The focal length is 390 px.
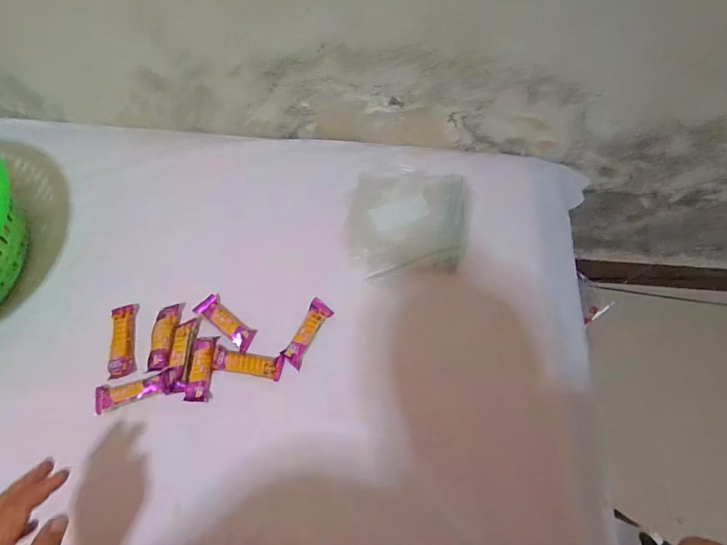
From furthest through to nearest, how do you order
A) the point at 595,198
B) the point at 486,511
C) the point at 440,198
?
the point at 595,198 > the point at 440,198 > the point at 486,511

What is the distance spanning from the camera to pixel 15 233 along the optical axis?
506 millimetres

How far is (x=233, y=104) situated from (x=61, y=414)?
50.8cm

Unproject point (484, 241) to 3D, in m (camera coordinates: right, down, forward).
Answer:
(0.172, -0.045, 0.553)

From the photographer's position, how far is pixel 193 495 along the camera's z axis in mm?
449

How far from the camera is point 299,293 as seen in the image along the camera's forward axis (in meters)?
0.549

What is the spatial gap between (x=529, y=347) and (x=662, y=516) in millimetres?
705

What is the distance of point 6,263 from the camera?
1.624 feet

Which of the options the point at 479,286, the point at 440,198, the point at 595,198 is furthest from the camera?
the point at 595,198

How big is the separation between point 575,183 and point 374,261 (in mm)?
374

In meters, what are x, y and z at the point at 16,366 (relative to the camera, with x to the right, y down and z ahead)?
(-0.470, 0.127, 0.527)

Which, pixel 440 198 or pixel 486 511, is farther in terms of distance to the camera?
pixel 440 198

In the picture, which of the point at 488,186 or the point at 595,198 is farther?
the point at 595,198

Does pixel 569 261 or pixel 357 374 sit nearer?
pixel 357 374

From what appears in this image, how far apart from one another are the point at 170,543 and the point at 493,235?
54.6cm

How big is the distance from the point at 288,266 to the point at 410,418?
26.5 cm

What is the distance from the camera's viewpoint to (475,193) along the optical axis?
569 millimetres

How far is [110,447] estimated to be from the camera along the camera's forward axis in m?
0.455

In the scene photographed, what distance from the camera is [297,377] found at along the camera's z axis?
0.500 meters

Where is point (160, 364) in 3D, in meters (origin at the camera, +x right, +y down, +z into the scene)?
(-0.255, 0.115, 0.487)

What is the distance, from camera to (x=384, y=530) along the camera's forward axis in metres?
0.440

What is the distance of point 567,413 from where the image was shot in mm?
485

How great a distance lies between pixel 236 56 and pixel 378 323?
419 mm
